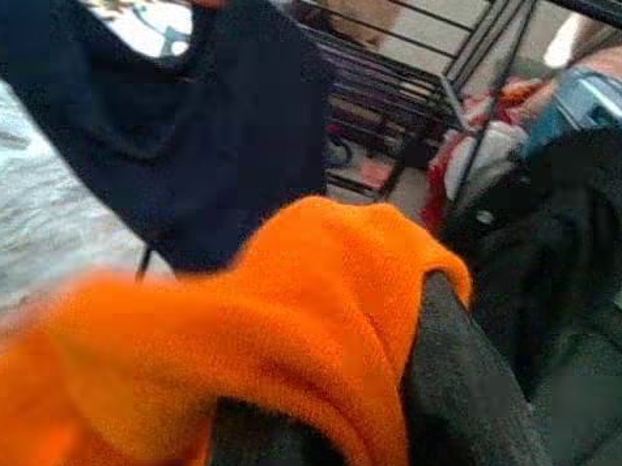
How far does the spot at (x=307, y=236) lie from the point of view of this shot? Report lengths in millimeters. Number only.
68

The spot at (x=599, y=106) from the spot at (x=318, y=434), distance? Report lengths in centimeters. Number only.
100.3

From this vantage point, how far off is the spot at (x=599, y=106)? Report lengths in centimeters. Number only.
90.2

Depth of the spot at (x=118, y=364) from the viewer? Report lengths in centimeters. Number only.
6.4

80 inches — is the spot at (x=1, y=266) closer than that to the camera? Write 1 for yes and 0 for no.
1

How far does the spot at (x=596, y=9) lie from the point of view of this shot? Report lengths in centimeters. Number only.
49.1

